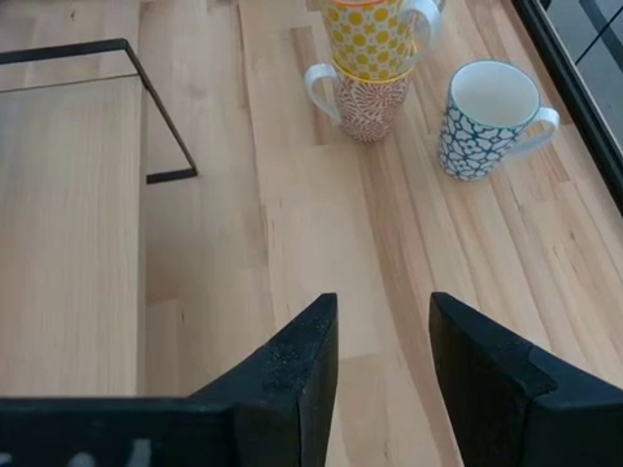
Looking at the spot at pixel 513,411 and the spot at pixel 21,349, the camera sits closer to the spot at pixel 513,411.
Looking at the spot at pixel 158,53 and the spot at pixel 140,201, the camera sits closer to the spot at pixel 140,201.
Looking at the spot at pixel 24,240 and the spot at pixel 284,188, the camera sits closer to the spot at pixel 24,240.
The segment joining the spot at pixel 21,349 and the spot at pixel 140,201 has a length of 11.4 cm.
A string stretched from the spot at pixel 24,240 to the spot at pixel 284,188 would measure 24.8 cm.
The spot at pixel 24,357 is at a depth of 26.1 cm.
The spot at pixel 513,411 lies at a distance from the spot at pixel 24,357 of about 28.5 cm.
